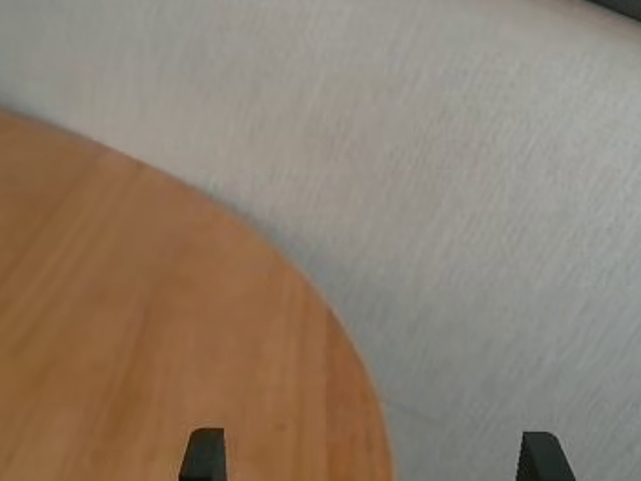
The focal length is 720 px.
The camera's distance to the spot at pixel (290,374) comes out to 41.7 centimetres.
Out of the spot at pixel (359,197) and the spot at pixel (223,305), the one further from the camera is the spot at pixel (359,197).
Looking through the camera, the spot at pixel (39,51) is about 58.6 centimetres away.
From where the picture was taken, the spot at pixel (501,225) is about 53.9 centimetres away.
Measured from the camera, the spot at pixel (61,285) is 41.9 centimetres away.
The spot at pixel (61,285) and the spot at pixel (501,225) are 31.4 centimetres apart.
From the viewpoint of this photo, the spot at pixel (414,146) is 53.5 centimetres away.
